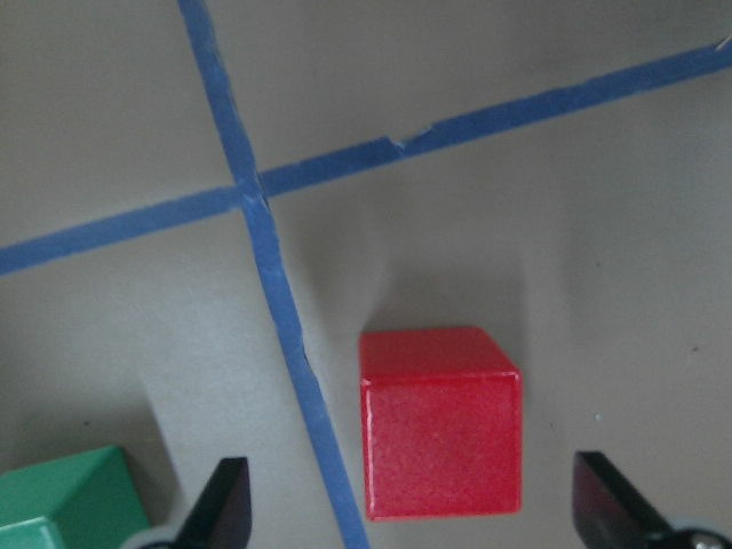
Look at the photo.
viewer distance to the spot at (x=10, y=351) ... 20 cm.
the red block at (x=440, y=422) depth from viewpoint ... 16 cm.
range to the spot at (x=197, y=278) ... 20 cm.
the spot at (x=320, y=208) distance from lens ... 20 cm.
